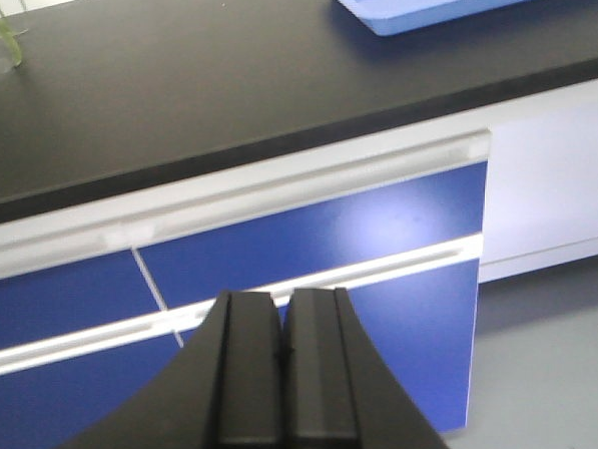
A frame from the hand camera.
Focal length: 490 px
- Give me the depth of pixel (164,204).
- About 18.2 in from the camera.
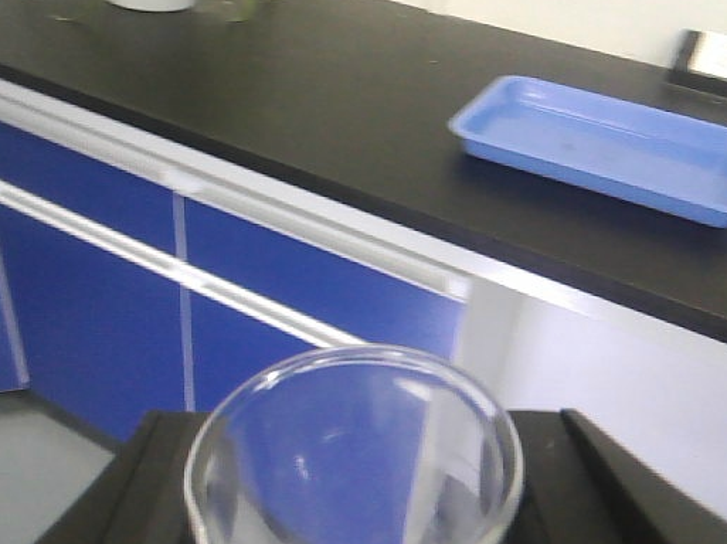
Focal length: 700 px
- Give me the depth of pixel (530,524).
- About 3.7 in from the camera.
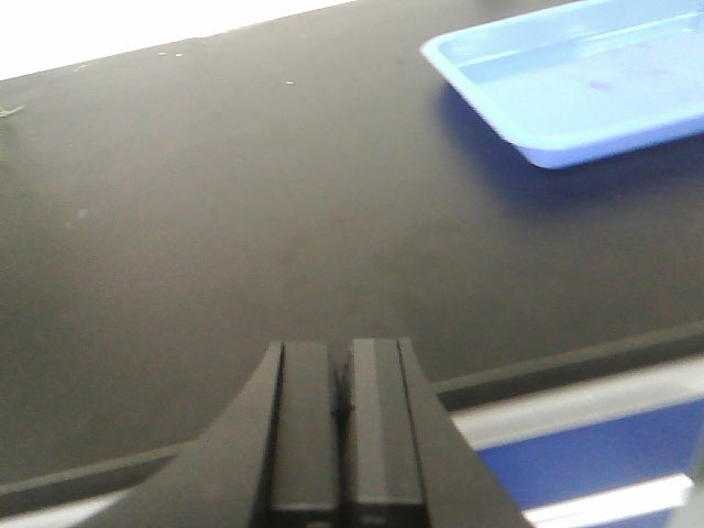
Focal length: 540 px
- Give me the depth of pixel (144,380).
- About 11.4 in from the camera.
